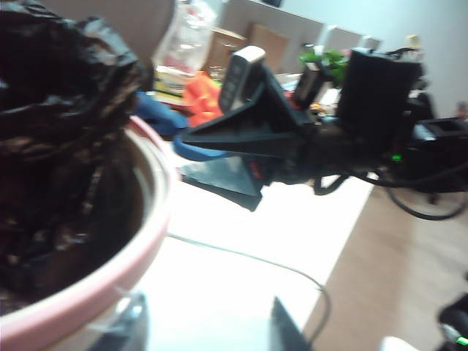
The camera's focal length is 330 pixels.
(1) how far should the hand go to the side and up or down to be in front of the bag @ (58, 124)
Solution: 7.0 cm to the left, 2.9 cm up
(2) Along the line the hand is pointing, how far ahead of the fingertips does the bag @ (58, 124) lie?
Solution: About 7.2 cm
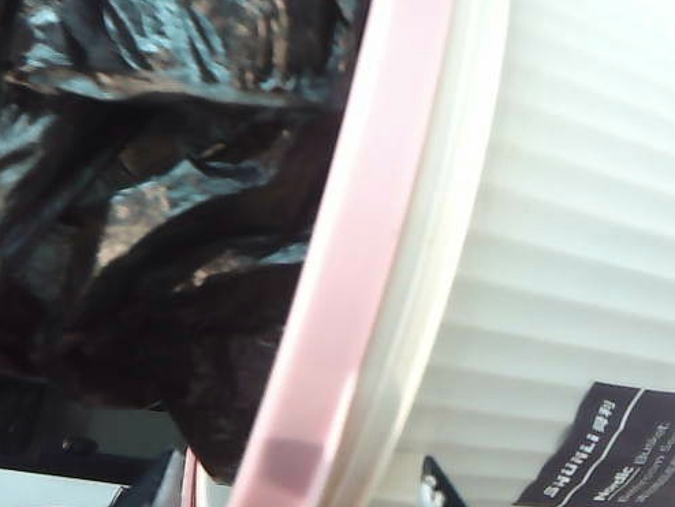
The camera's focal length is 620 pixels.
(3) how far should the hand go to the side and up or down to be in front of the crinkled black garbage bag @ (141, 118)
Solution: 3.8 cm to the left, 2.9 cm up
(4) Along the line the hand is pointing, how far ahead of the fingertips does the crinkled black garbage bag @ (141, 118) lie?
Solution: About 6.0 cm
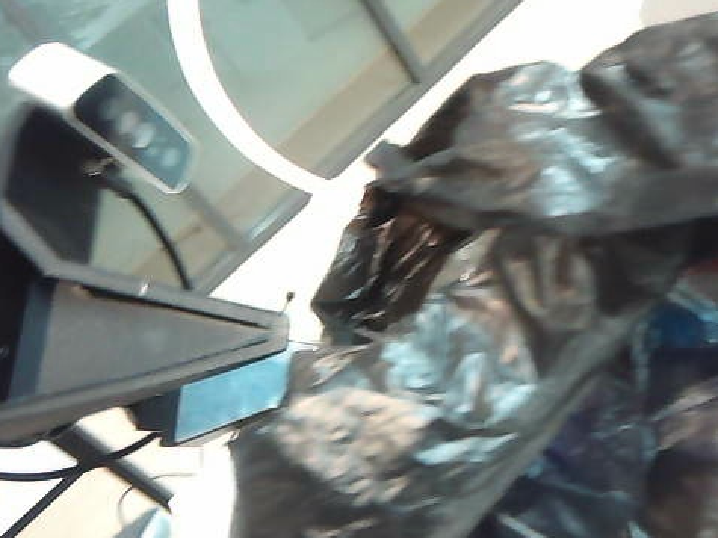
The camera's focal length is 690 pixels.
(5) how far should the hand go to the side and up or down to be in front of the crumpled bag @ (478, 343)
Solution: 1.3 cm to the right, 0.2 cm up
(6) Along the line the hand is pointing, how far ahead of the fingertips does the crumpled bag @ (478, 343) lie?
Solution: About 3.5 cm
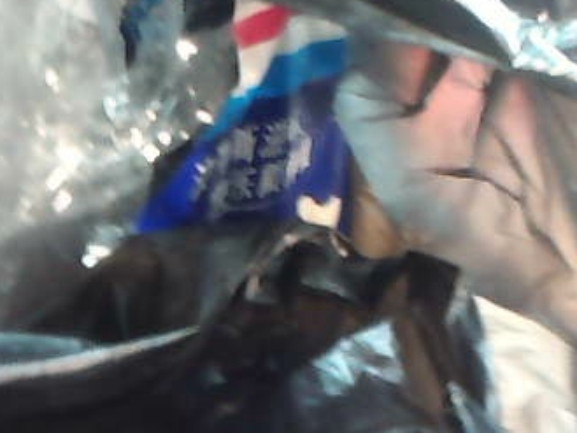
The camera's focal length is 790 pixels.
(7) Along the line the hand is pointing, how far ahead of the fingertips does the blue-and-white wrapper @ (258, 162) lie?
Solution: About 11.0 cm
